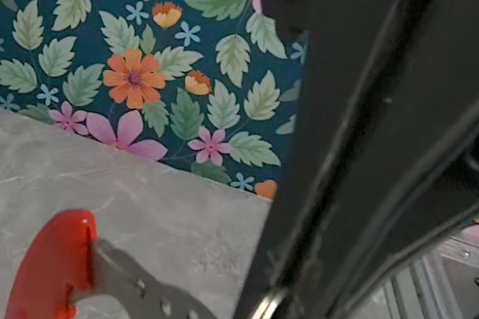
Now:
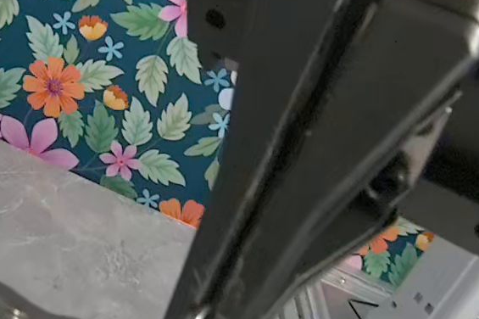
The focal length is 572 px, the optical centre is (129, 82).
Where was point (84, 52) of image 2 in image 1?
[160, 40]
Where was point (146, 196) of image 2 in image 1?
[240, 179]
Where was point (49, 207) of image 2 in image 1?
[140, 201]
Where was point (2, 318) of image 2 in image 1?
moved
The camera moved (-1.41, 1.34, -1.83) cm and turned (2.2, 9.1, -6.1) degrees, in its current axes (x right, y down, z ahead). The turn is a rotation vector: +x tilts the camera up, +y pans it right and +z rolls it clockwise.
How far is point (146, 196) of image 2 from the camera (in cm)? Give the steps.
Same point in image 1: (240, 179)
Lens distortion: small, but non-square pixels can throw off triangulation
Depth ≈ 86.7 cm
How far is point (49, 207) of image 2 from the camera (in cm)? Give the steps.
Same point in image 1: (140, 201)
Lens distortion: small, but non-square pixels can throw off triangulation
Depth ≈ 70.0 cm
